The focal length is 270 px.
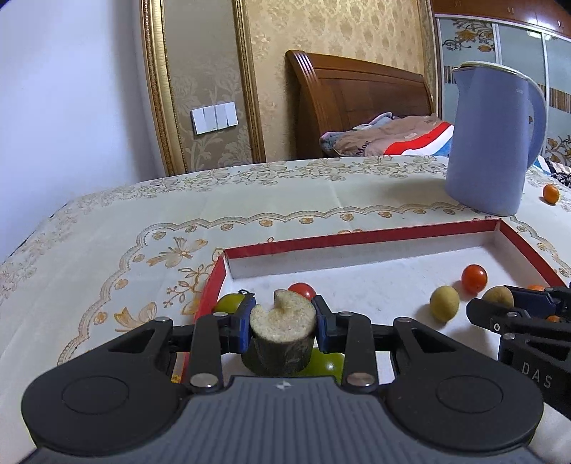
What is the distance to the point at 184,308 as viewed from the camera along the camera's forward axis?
0.227m

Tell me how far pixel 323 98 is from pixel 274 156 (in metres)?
0.353

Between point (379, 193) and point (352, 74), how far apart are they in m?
1.183

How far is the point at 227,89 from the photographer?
2.750ft

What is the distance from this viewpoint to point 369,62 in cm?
133.0

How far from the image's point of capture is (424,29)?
1.801 meters

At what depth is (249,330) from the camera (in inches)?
4.65

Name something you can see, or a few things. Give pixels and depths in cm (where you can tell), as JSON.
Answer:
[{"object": "green tomato", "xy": [231, 303]}, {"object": "red cherry tomato", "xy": [302, 290]}, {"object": "yellowish round fruit", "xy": [444, 303], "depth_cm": 17.3}, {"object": "red-rimmed tray", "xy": [357, 238], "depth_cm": 24.2}]

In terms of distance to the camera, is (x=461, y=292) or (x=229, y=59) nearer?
(x=461, y=292)

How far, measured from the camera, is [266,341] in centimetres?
11.1

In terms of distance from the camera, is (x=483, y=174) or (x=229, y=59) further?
(x=229, y=59)

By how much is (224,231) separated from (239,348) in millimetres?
257

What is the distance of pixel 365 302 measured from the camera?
0.213m

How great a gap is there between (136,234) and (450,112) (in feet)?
12.249

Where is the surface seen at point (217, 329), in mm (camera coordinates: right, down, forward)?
(-23, 33, 89)

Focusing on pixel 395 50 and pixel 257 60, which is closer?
pixel 257 60

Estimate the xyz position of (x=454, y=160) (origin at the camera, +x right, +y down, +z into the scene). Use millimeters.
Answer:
(278, -125, 357)

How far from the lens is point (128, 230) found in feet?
1.225
